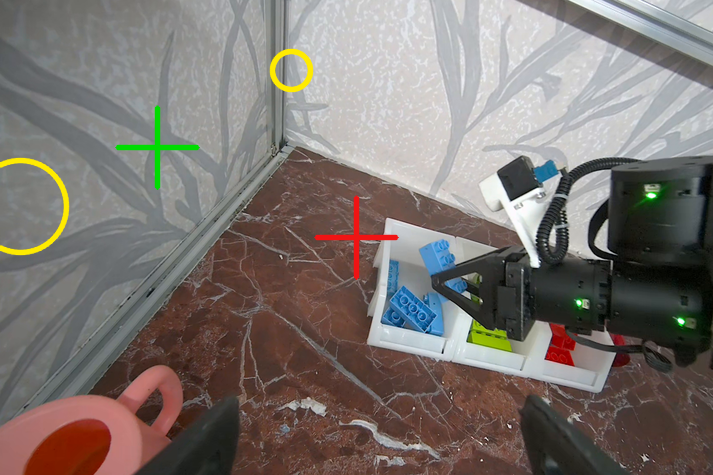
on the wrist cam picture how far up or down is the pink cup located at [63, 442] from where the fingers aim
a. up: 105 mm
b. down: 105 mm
b
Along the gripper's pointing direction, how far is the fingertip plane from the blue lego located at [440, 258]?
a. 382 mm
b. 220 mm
b
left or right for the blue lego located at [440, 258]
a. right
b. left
a
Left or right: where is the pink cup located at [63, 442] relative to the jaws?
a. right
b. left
b
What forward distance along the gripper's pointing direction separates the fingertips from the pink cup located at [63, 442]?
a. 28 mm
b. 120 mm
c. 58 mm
c
